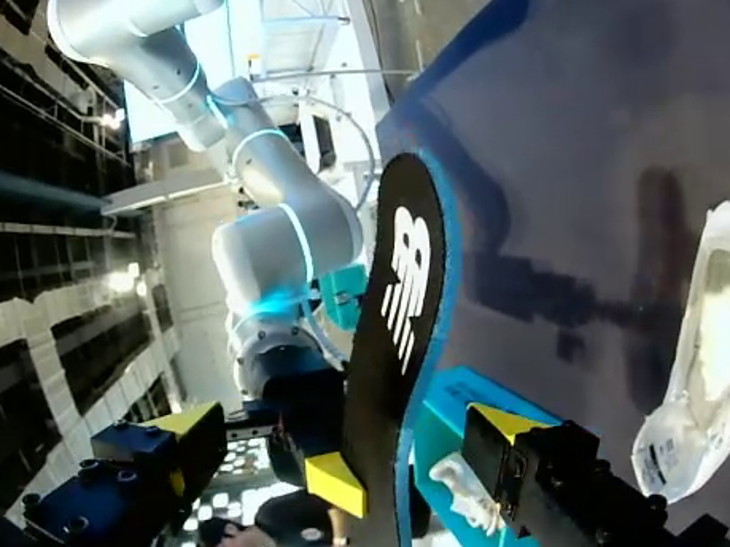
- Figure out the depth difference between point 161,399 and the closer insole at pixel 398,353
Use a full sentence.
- The camera's distance to point 161,399 is greater than its distance to the insole at pixel 398,353 by 682.6 cm.
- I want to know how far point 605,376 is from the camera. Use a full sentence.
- Measured from the camera, point 605,376 is 33.7 cm away.
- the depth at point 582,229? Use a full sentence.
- The camera depth at point 582,229 is 35.3 cm.
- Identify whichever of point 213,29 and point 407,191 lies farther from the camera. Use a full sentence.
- Comparing point 407,191 and point 213,29, the more distant object is point 213,29.
